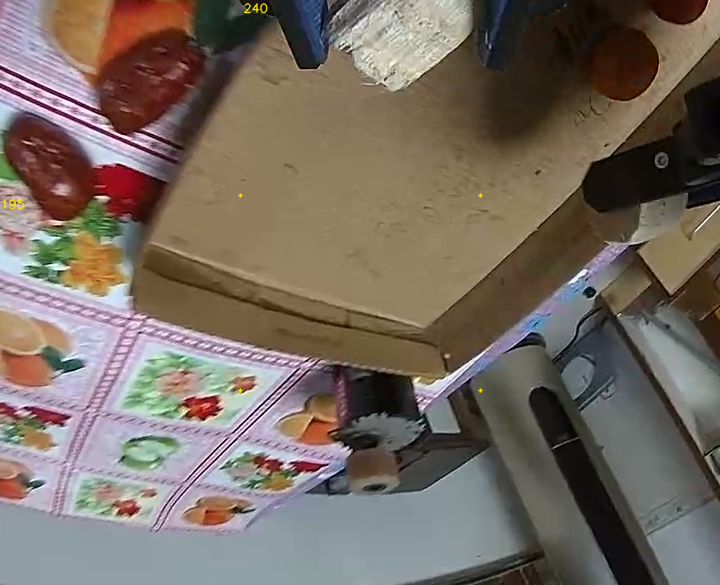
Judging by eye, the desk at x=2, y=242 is 8.4 inches from the camera.
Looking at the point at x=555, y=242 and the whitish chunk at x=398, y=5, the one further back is the point at x=555, y=242.
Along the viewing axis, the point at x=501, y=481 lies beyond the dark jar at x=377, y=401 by 67.7 inches.
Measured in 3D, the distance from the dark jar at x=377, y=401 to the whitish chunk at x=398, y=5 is 10.6 inches.
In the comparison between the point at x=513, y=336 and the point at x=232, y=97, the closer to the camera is the point at x=232, y=97.
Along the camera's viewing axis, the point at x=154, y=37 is 6.3 inches out.
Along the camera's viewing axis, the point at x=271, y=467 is 18.8 inches out.
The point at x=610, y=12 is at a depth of 7.1 inches.
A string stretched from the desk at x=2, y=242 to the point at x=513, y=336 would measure 13.6 inches.
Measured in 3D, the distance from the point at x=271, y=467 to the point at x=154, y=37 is 16.2 inches.
